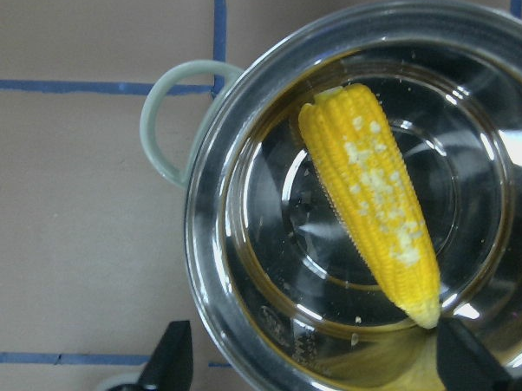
Getting the TCP in line with the corn located at 345,131 takes 26 mm right and 80 mm up.
The corn located at 345,131 lies ahead of the gripper tips, along the gripper axis, by 91 mm.
